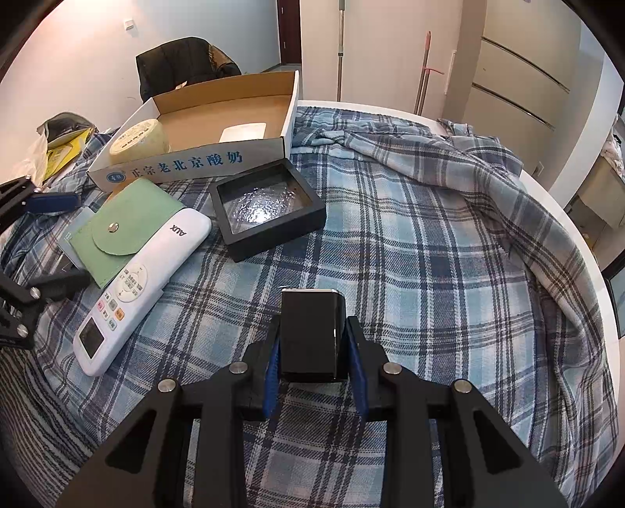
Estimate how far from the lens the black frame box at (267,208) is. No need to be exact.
around 0.18 m
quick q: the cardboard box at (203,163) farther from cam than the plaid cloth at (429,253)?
yes
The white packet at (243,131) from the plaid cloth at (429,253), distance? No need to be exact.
around 0.20 m
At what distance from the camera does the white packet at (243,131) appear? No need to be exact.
around 0.20 m
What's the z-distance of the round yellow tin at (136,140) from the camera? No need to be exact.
around 0.17 m
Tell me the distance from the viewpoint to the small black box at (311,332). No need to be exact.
around 0.10 m
